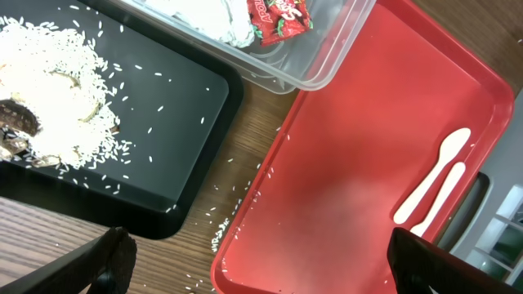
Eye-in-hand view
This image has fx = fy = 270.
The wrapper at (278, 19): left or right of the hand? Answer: Right.
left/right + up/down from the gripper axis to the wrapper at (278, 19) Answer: Right 14 millimetres, up 72 millimetres.
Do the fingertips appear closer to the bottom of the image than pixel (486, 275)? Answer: No.
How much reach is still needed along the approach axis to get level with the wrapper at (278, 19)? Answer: 181 millimetres.
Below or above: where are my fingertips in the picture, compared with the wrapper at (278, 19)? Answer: Below.
